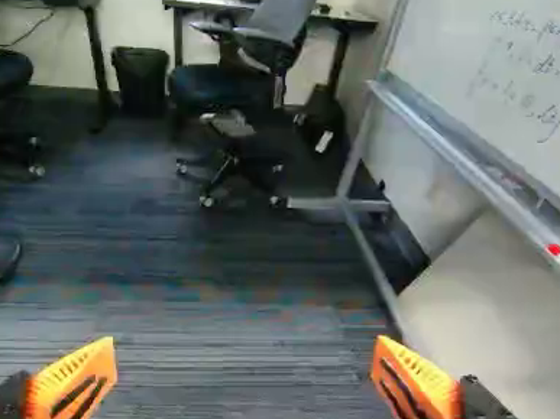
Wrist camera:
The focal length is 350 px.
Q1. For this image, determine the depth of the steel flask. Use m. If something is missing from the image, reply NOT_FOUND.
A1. NOT_FOUND

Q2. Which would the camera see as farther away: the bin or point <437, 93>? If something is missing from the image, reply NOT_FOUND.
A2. bin

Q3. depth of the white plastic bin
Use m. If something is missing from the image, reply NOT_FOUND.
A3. NOT_FOUND

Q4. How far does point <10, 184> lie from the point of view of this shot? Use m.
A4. 1.7

